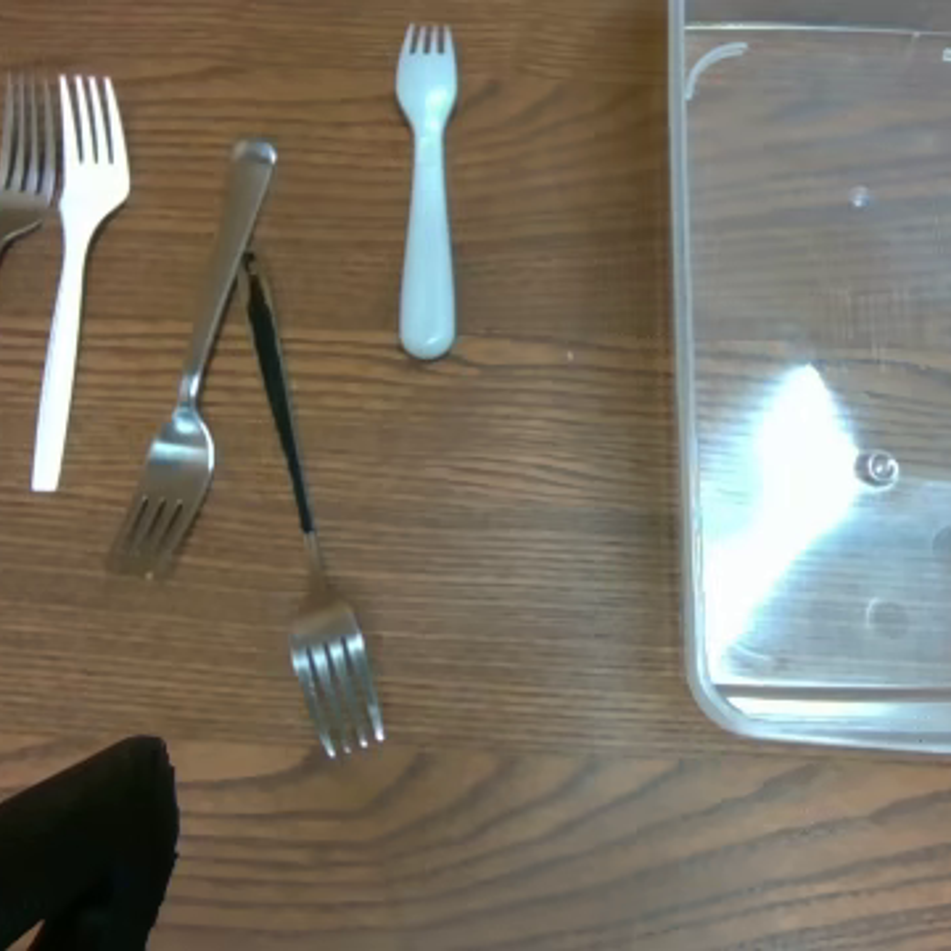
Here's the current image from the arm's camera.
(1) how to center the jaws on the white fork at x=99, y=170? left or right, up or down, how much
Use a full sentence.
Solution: To point right at the white fork at x=99, y=170, I need to shift 20.7 cm to the left and 3.2 cm up.
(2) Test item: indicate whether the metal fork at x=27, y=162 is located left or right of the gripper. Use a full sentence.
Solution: The side of the gripper that the metal fork at x=27, y=162 is on is the left.
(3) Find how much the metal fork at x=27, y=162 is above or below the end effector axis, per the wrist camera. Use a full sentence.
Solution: The TCP, moving up or down in the tool frame to center on the metal fork at x=27, y=162, needs to go 3.5 cm up.
